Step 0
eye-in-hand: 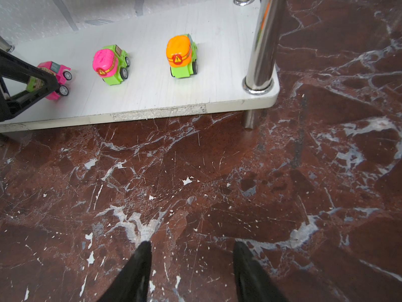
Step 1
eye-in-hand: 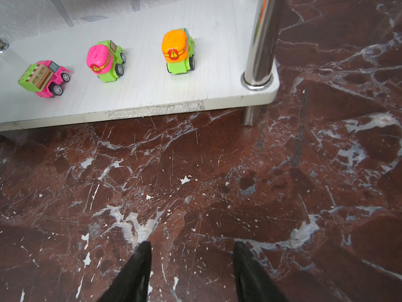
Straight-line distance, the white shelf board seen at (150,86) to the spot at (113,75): 5.4 cm.
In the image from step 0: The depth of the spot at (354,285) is 15.6 cm.
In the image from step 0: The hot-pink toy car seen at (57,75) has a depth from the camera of 21.2 cm.
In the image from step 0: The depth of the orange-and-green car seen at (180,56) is 17.3 cm.
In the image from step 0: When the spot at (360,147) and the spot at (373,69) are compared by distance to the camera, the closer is the spot at (360,147).
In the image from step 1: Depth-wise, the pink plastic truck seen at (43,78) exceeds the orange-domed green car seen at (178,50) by 3.4 cm.
